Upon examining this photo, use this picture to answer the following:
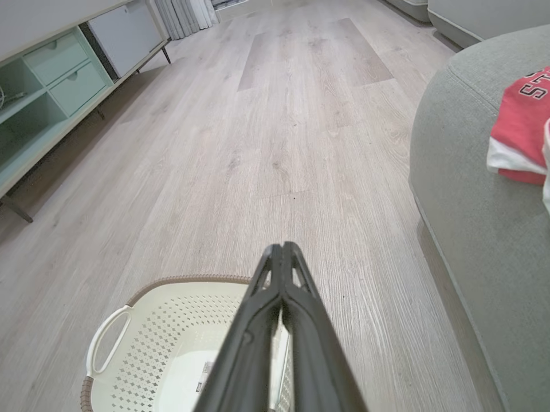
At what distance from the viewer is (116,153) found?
1428 mm

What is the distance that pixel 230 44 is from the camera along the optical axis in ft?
8.149

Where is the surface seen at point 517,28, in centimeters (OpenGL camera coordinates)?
(69.6, 51.0, -78.0)

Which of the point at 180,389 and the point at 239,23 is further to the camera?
the point at 239,23

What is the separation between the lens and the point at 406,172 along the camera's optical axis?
0.775 metres

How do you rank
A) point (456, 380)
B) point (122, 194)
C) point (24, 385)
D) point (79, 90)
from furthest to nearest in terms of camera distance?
1. point (79, 90)
2. point (122, 194)
3. point (24, 385)
4. point (456, 380)

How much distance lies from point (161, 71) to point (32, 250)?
1935 mm

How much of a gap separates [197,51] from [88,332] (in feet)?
8.701

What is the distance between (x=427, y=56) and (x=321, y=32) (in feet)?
3.348

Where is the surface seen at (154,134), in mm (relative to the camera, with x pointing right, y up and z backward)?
(-617, 367, -1473)

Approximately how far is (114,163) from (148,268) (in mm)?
792

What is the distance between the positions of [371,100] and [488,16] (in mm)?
443

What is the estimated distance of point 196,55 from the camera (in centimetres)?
251.8

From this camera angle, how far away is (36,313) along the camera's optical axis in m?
0.786

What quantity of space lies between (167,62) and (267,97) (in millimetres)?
1736

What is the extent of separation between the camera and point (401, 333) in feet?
1.621

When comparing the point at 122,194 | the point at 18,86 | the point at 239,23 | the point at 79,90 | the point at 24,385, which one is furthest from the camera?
the point at 239,23

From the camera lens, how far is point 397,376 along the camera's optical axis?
0.450m

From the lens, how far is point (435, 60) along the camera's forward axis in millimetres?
1211

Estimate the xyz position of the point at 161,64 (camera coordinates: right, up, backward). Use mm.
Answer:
(-1037, 1301, -2625)

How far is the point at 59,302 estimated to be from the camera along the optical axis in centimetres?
79.2

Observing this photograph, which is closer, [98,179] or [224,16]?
[98,179]

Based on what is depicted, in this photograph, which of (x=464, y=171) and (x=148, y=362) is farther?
(x=148, y=362)
